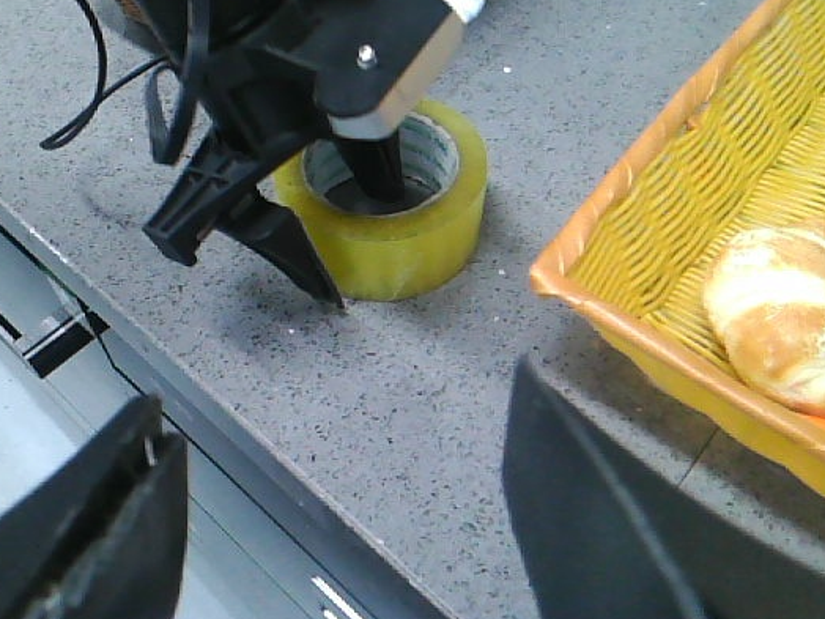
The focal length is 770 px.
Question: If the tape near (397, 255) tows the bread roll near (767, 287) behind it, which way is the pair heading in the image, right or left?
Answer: left

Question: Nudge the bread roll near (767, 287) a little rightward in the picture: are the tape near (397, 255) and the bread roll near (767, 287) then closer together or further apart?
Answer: further apart

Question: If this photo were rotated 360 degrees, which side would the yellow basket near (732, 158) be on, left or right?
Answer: right

